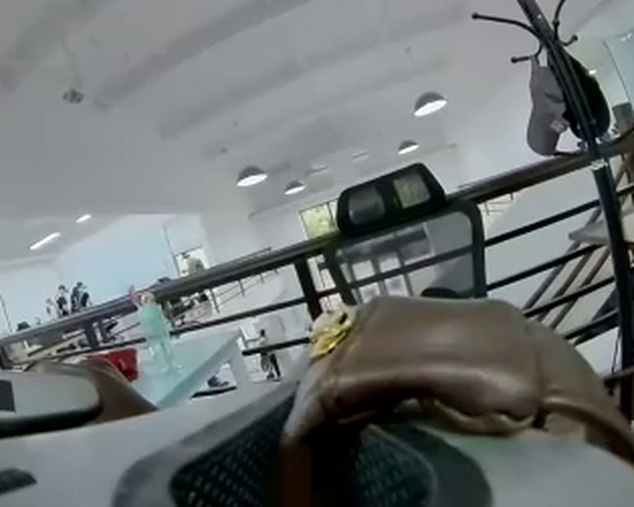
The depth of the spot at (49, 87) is 236 centimeters.
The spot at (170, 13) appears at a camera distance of 238 centimeters.
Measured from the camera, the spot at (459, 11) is 316 centimeters away.
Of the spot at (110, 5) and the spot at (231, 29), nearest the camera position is the spot at (110, 5).
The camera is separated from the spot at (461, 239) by 85 centimeters.
